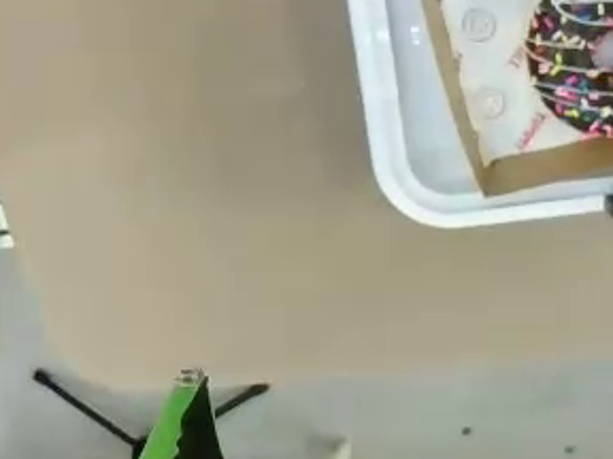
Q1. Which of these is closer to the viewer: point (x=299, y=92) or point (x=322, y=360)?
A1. point (x=299, y=92)

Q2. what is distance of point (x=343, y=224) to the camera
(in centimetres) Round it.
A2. 47 cm

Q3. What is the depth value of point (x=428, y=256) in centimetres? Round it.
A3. 47 cm

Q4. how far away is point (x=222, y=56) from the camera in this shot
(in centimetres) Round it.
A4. 44 cm

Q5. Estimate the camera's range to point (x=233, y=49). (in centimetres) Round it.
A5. 43 cm

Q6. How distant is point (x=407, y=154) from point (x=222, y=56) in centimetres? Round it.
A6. 12 cm

